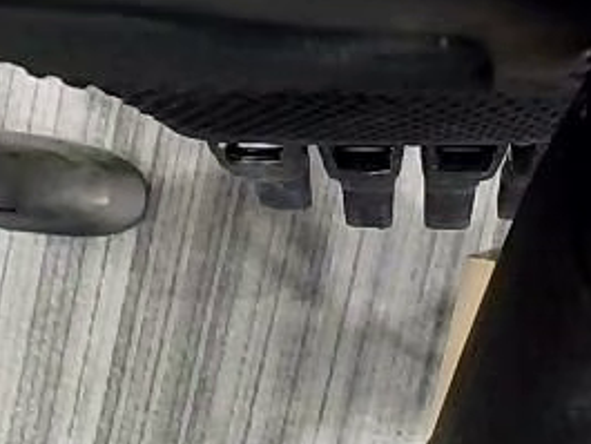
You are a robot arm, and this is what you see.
* **range to pixel 438,326 (inches):** 25
* **straight-line distance pixel 79,422 to pixel 538,286 (inches):** 22
* **distance from camera to pixel 538,286 (inches):** 3
* **viewer distance to pixel 375,297 (inches):** 24
* **relative depth pixel 183,416 wrt pixel 534,427 (inches):** 20
* **pixel 79,422 distance from lens (inches):** 23
* **pixel 580,251 z distance from camera (inches):** 3
